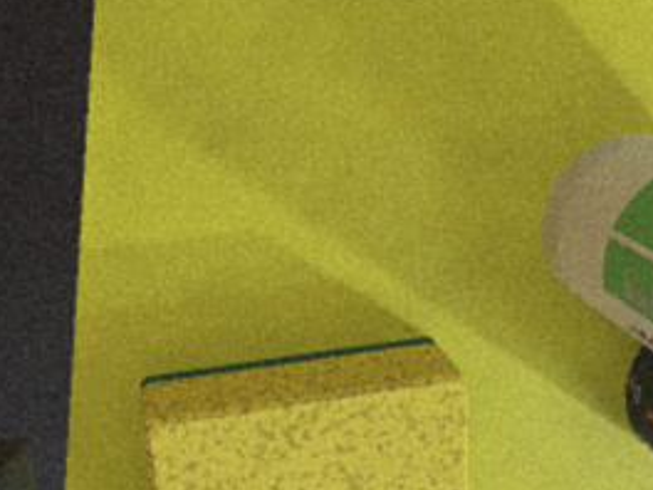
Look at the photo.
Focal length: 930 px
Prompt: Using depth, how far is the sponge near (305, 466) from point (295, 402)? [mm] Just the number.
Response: 25

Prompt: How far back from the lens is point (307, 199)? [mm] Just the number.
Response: 340

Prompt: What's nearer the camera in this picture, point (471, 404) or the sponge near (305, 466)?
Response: sponge near (305, 466)

